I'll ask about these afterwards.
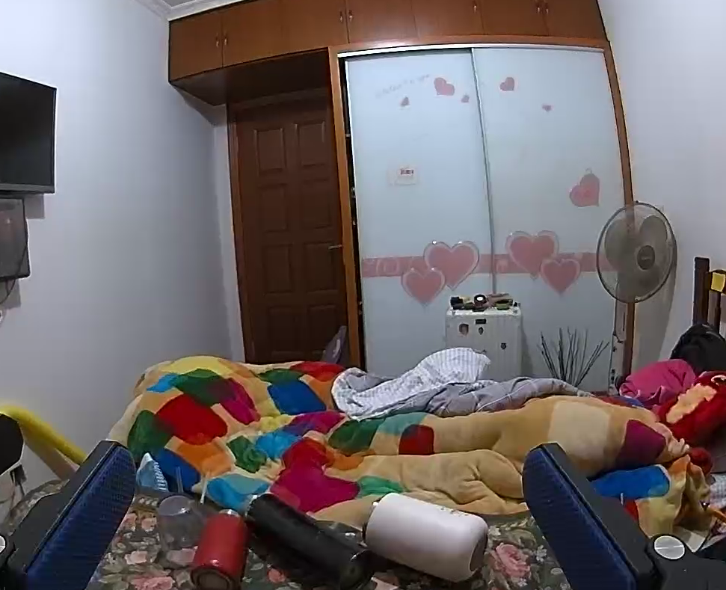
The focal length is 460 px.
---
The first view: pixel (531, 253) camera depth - 2188 mm
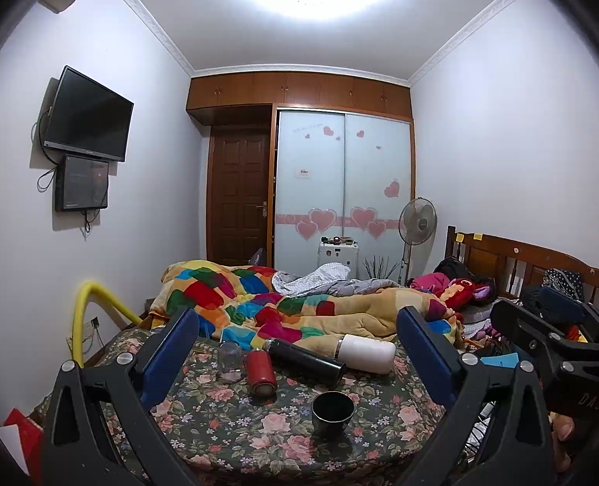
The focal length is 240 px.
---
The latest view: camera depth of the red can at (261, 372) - 423 mm
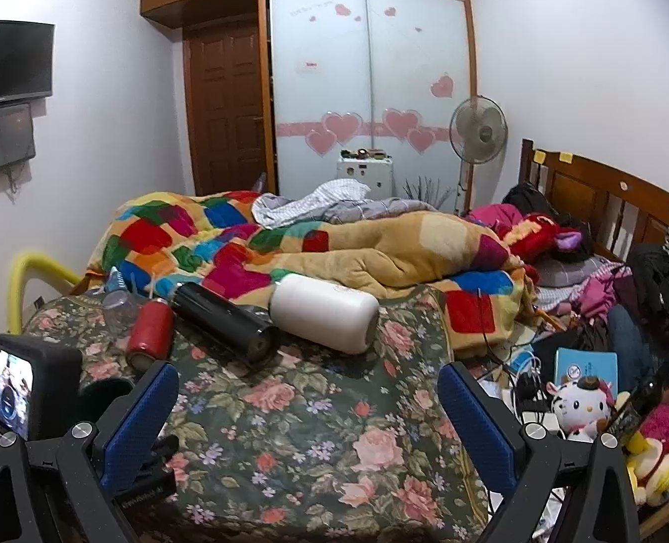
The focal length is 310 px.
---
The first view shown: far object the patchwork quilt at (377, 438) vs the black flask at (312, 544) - the patchwork quilt
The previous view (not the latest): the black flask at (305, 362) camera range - 470 mm
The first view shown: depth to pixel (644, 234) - 1616 mm
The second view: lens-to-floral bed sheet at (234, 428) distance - 322 mm
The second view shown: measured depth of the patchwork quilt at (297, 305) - 1002 mm
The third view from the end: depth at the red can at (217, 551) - 445 mm
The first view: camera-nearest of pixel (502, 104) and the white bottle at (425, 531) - the white bottle at (425, 531)
